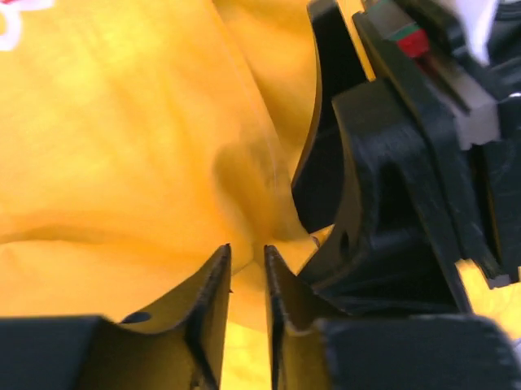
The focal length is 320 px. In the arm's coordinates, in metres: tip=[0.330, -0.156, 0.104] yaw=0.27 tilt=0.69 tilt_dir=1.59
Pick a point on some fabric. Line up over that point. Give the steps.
Fabric: pixel (156, 117)
Where the gripper would land: (230, 213)
Gap right in the picture ≈ -0.046 m
Gap up in the picture ≈ 0.065 m
Picture right, in the arm's axes = (cos(yaw), sin(yaw)) = (cos(0.27), sin(0.27)) = (0.964, 0.267)
Picture up, in the arm's axes = (-sin(yaw), cos(yaw)) = (-0.267, 0.964)
Move = gap right * picture right + gap up * picture up = -0.046 * (0.964, 0.267) + 0.065 * (-0.267, 0.964) = (-0.062, 0.050) m
New position = tip + move = (0.330, -0.156) + (-0.062, 0.050) = (0.268, -0.106) m
Distance to move = sqrt((-0.062)^2 + 0.050^2) = 0.080 m
Lined up before the move (within 0.02 m)? 0.080 >= 0.02, so no
